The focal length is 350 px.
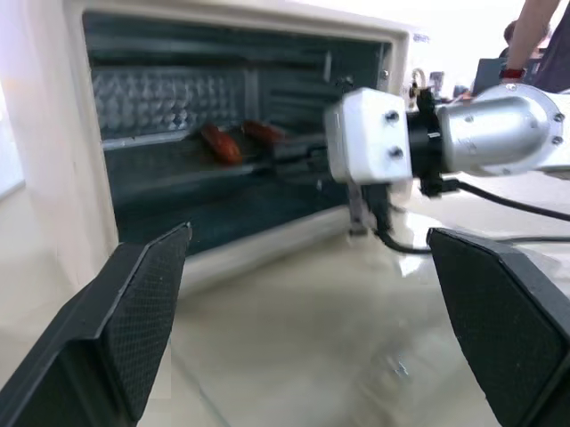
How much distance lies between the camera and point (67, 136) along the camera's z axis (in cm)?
16.6

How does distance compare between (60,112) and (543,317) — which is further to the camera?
(60,112)

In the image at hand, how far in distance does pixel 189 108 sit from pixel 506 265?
386mm

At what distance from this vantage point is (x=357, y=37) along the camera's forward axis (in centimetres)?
26.6

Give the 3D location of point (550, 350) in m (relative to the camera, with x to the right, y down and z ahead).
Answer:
(0.045, 0.023, 0.059)

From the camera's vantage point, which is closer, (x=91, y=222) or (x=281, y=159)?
(x=91, y=222)

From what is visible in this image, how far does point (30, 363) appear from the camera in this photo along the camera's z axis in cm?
5.4

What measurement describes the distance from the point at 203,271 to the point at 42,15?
159mm

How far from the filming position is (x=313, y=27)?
22.1 cm

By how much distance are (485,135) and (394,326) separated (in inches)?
5.51

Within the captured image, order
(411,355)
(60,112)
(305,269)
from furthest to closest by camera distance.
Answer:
(305,269)
(411,355)
(60,112)

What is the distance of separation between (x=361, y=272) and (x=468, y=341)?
233 millimetres

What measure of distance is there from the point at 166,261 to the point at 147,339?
0.064 ft

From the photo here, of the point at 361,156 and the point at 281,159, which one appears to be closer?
the point at 361,156

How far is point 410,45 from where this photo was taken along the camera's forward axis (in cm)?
29.8

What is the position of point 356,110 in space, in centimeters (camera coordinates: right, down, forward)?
(3.8, -5.6, 18.7)

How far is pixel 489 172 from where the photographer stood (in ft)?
0.713

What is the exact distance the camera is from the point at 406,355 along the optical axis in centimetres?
22.5

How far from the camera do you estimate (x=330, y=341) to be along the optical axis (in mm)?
234

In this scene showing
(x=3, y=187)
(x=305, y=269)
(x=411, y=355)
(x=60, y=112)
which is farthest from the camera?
(x=3, y=187)

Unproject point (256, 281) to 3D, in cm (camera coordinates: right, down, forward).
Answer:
(-2.4, 5.6, 29.4)

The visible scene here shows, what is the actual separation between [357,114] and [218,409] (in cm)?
17.5

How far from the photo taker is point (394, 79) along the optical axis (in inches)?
12.36
